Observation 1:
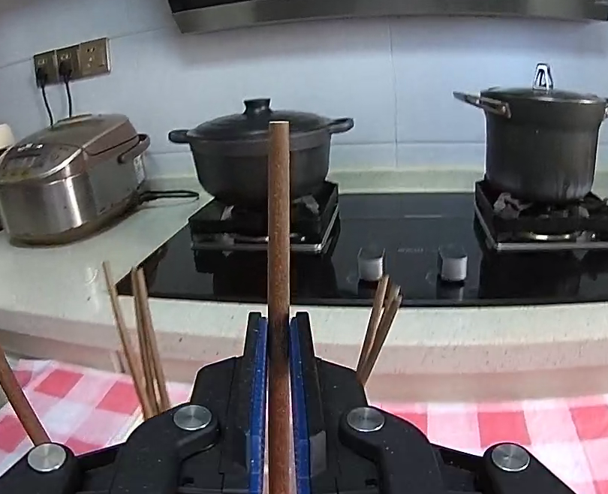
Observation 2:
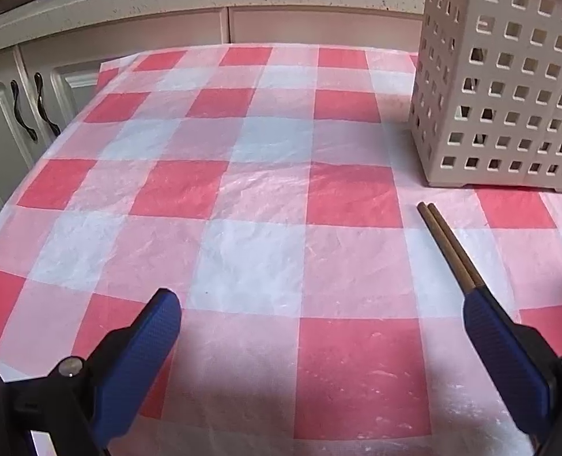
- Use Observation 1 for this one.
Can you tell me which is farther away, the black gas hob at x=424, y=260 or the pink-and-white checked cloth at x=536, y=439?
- The black gas hob.
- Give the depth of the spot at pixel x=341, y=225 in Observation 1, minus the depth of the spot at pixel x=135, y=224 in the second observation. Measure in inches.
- 22.7 inches.
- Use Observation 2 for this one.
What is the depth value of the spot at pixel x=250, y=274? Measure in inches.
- Around 7.1 inches.
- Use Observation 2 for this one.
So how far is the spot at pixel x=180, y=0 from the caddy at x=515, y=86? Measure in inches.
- Around 15.0 inches.
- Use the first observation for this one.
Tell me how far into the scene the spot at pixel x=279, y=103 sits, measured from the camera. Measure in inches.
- Around 39.0 inches.
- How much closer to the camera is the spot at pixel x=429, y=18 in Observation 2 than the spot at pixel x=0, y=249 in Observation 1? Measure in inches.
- 24.1 inches.
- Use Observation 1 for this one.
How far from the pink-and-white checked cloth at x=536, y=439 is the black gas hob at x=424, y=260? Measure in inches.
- Around 11.6 inches.
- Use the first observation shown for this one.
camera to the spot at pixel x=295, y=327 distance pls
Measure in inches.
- Around 4.7 inches.
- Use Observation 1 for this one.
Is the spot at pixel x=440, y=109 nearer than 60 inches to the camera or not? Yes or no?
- Yes.
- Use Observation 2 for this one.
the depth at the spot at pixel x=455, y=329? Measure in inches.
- Around 6.0 inches.
